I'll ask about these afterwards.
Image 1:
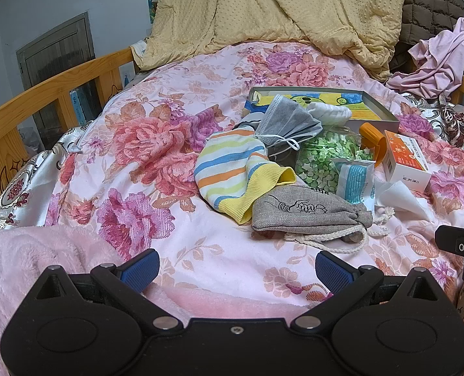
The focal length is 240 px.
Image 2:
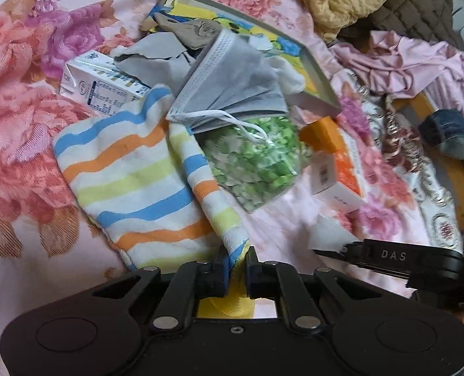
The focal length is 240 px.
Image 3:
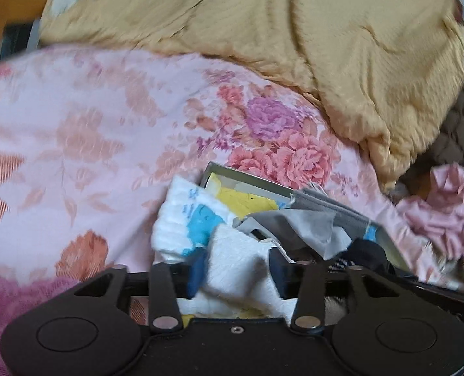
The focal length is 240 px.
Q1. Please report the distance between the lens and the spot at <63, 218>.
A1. 141 millimetres

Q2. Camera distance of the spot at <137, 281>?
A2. 87 millimetres

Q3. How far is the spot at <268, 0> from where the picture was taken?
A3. 553 millimetres

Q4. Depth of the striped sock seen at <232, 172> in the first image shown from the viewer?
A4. 325 millimetres

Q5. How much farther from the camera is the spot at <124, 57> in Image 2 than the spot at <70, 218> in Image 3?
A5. 40 millimetres

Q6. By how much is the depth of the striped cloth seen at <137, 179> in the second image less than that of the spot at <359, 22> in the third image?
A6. 487 millimetres

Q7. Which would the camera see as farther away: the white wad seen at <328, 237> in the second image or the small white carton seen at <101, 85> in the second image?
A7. The white wad

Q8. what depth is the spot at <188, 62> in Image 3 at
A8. 442 millimetres

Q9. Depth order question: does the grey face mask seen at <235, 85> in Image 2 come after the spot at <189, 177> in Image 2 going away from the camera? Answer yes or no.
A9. Yes

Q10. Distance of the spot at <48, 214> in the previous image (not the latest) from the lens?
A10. 126 millimetres

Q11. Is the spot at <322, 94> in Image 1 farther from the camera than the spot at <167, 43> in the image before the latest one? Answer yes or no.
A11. Yes

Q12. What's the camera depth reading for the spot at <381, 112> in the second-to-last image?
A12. 475 millimetres

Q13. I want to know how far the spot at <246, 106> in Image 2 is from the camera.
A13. 187 millimetres

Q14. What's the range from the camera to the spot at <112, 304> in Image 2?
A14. 62 millimetres

